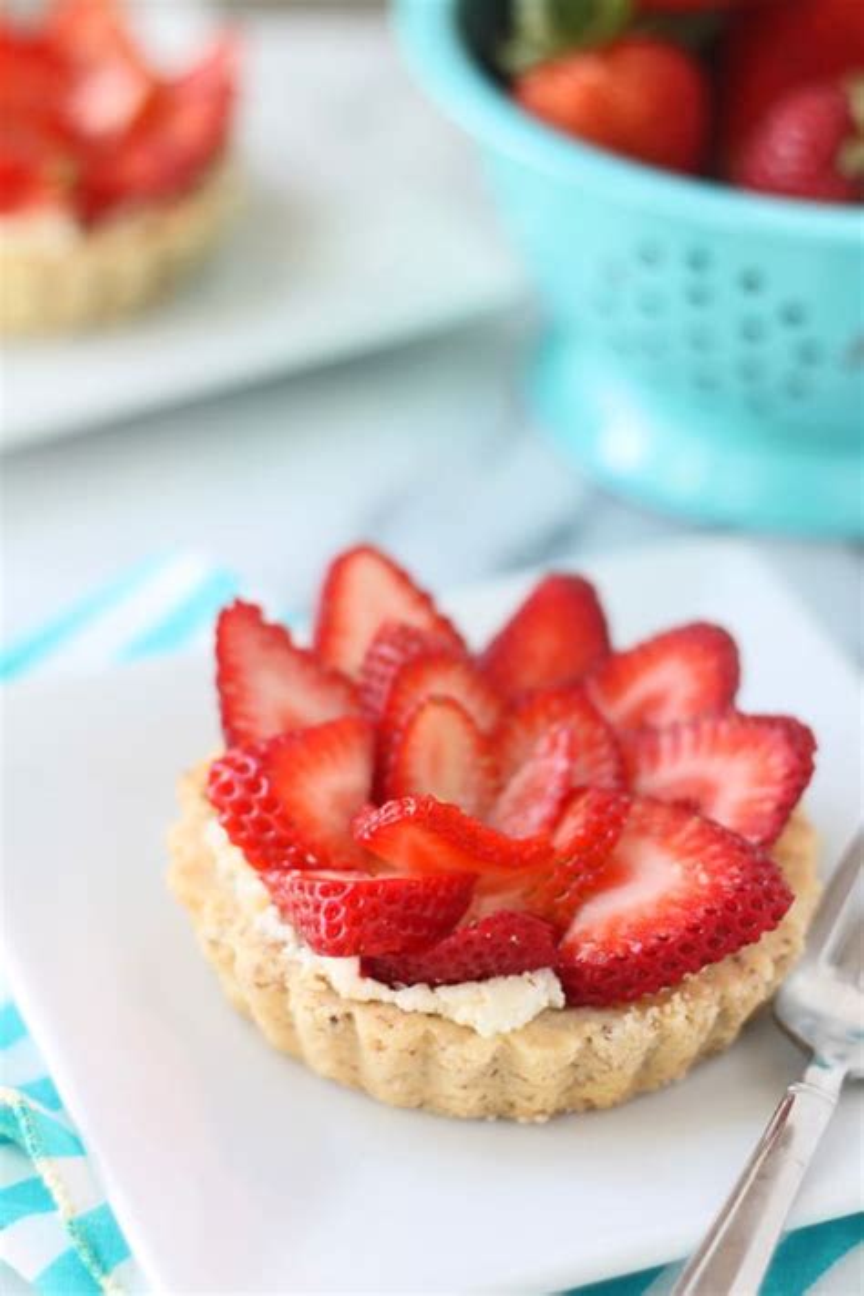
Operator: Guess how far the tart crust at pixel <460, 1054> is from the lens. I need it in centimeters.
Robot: 54.1
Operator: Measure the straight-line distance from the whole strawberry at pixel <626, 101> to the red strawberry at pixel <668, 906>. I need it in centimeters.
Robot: 26.3
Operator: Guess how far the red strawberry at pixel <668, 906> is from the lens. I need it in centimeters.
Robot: 54.3
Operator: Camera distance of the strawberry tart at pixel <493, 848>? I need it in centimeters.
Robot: 54.5
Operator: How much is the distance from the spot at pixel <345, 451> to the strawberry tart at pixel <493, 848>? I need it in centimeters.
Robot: 28.9
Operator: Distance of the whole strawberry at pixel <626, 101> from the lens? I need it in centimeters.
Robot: 74.1
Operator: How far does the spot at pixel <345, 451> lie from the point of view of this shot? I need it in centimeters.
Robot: 81.8
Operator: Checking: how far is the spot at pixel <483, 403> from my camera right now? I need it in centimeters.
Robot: 84.3
